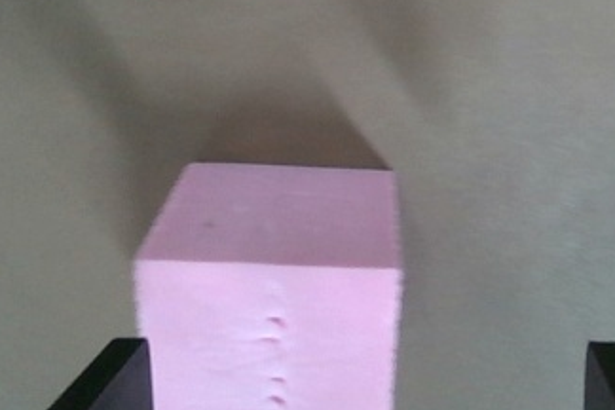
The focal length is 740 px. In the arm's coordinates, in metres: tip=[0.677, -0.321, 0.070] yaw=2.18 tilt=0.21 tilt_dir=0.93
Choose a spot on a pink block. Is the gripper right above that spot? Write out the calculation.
Pink block: at (274, 335)
Where the gripper would land: (367, 339)
Gap right in the image ≈ -0.023 m
Gap up in the image ≈ 0.002 m
Image right, in the arm's axes = (cos(yaw), sin(yaw)) = (cos(2.18), sin(2.18)) = (-0.572, 0.820)
Image up, in the arm's axes = (-sin(yaw), cos(yaw)) = (-0.820, -0.572)
Move = gap right * image right + gap up * image up = -0.023 * (-0.572, 0.820) + 0.002 * (-0.820, -0.572) = (0.012, -0.020) m
Target = tip + move = (0.677, -0.321) + (0.012, -0.020) = (0.689, -0.341) m
Distance to move = sqrt(0.012^2 + (-0.020)^2) = 0.023 m
Lined up (within 0.02 m)? 0.023 >= 0.02, so no
